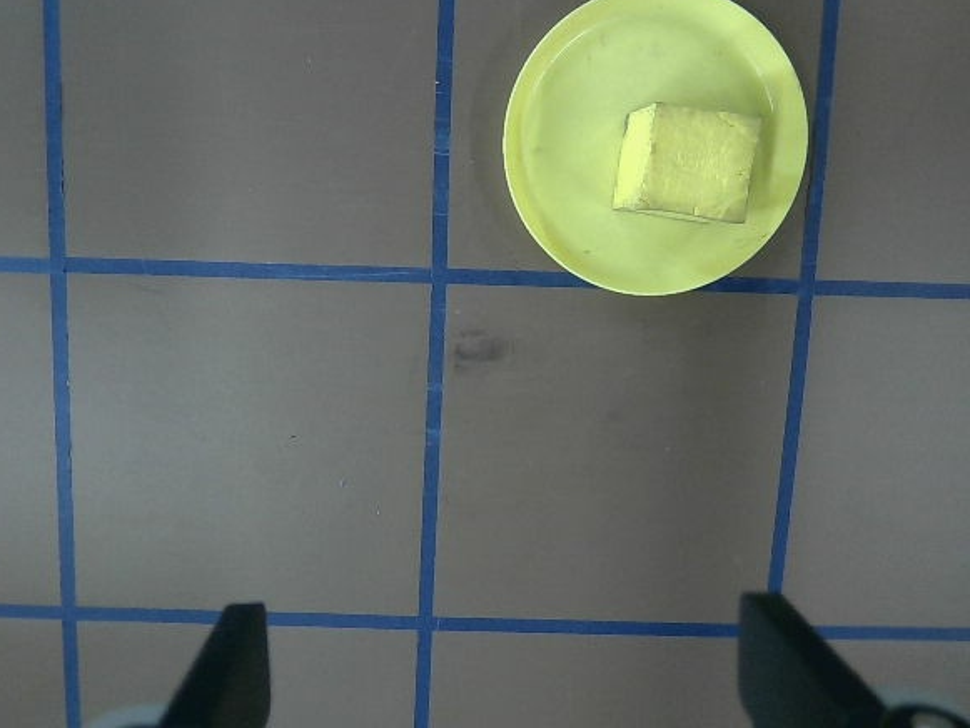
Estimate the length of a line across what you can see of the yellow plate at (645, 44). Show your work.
True size ≈ 18.4 cm
Edges: (521, 71), (790, 206)
Size in pixels = √((790 − 521)² + (206 − 71)²) = 301 px
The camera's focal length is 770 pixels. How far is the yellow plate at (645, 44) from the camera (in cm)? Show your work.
Depth = focal length × true size ÷ size in pixels = 770 × 18.4 ÷ 301 = 47.1 cm
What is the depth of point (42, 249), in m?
0.494
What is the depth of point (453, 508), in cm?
52.0
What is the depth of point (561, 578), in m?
0.527
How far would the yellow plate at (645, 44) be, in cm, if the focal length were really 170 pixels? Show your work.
Depth = focal length × true size ÷ size in pixels = 170 × 18.4 ÷ 301 = 10.4 cm
